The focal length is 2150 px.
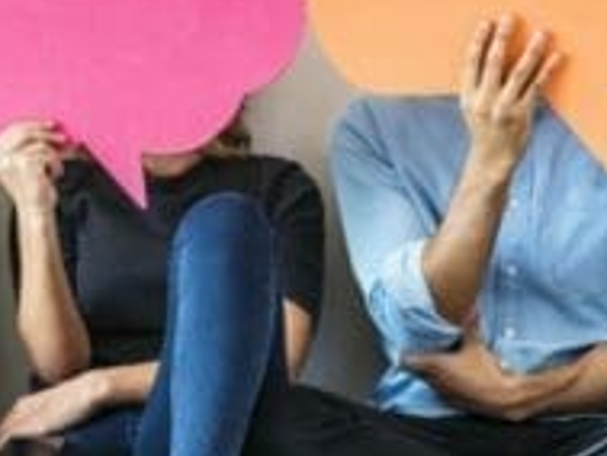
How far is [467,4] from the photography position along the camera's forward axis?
87.5 inches

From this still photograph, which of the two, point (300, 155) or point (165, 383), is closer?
point (165, 383)

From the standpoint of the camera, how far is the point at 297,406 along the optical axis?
218 cm

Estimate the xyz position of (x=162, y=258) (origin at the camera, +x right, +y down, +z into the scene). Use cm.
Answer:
(-16, 3, 237)

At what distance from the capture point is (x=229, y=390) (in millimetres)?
2093

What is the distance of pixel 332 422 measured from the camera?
2.19m

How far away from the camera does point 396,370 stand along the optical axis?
7.74 feet

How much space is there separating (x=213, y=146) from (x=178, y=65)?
0.20 metres

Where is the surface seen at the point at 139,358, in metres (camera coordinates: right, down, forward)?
(-0.18, 0.14, 2.38)

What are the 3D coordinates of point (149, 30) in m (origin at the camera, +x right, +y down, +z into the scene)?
(-0.16, -0.21, 2.25)

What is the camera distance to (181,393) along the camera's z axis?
2.10 metres

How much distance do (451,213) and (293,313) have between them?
238 millimetres

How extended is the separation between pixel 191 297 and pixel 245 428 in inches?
5.6

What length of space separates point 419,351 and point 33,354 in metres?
0.41

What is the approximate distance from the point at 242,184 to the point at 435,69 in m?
0.31

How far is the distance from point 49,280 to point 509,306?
0.50 m

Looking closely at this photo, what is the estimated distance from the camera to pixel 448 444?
2.27m

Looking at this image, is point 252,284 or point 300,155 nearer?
point 252,284

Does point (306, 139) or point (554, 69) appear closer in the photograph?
point (554, 69)

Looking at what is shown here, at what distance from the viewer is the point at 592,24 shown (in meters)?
2.21

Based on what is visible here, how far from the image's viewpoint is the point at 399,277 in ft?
7.41
